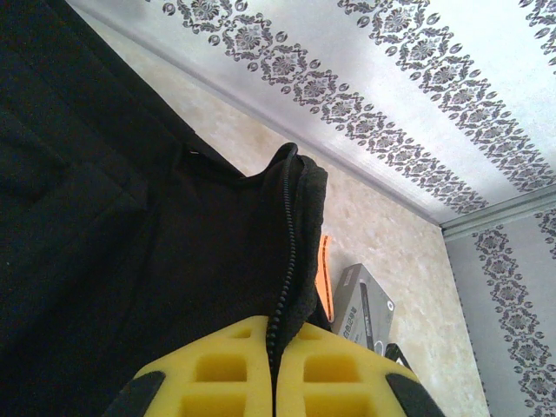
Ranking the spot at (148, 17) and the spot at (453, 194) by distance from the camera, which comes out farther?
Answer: spot at (453, 194)
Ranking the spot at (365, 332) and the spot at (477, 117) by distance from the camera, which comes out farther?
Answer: spot at (477, 117)
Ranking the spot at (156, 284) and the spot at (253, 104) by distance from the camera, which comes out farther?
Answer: spot at (253, 104)
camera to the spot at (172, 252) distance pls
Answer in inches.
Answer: 10.7
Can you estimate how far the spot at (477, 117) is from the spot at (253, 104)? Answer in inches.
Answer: 14.0
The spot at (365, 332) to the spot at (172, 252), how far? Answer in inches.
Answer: 10.3
